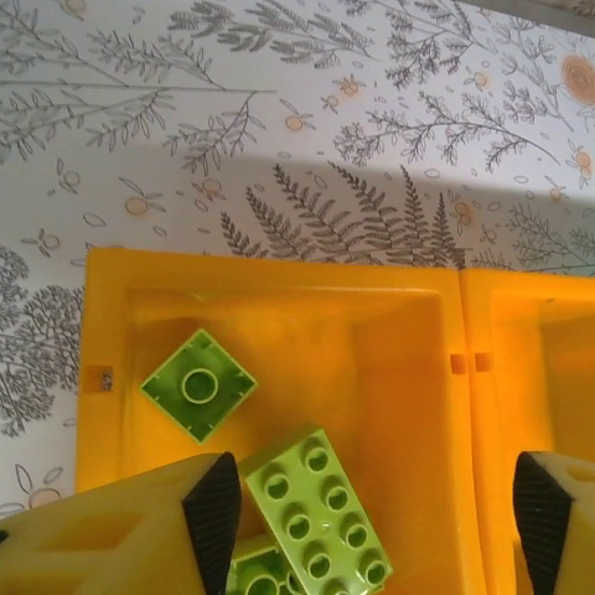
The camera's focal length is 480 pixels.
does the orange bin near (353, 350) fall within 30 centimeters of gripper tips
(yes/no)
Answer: yes
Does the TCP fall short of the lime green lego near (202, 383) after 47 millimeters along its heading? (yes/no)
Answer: yes
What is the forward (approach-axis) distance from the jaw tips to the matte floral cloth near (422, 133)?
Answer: 0.226 meters forward.
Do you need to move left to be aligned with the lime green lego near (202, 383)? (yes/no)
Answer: yes
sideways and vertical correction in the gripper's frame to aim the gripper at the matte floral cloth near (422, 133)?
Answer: The alignment correction needed for the matte floral cloth near (422, 133) in gripper coordinates is 0.029 meters to the right and 0.036 meters up.
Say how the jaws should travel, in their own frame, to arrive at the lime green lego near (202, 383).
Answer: In the gripper's own frame, the offset from the fingertips to the lime green lego near (202, 383) is 0.064 meters to the left, 0.036 meters down and 0.079 meters forward.
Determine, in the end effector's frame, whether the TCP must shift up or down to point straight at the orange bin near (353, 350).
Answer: To aim directly at the orange bin near (353, 350), the end effector must shift, in its own frame, down.
